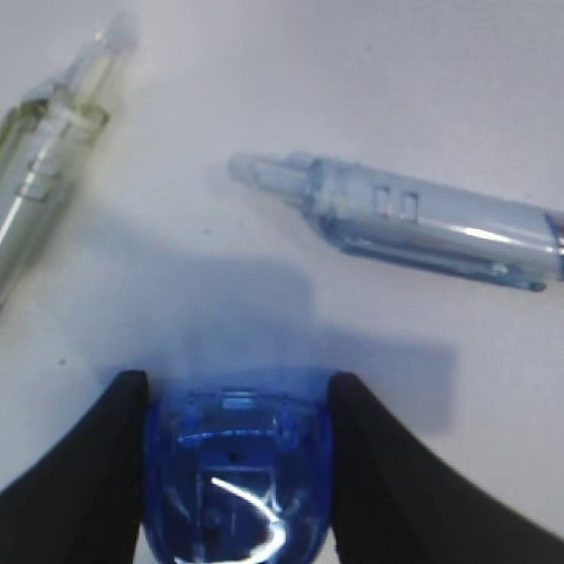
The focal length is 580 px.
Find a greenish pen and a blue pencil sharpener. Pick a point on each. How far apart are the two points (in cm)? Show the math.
Greenish pen: pixel (4, 223), depth ~ 10.3 cm
Blue pencil sharpener: pixel (237, 470), depth ~ 9.9 cm
Difference in the image plane ~ 5.9 cm
Depth difference = 10.3 - 9.9 = 0.4 cm
Distance = sqrt(difference in the image plane**2 + depth difference**2) = sqrt(5.9**2 + 0.4**2) = 5.9 cm
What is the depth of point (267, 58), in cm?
10.3
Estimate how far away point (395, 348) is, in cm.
11.7
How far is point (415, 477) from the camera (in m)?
0.080
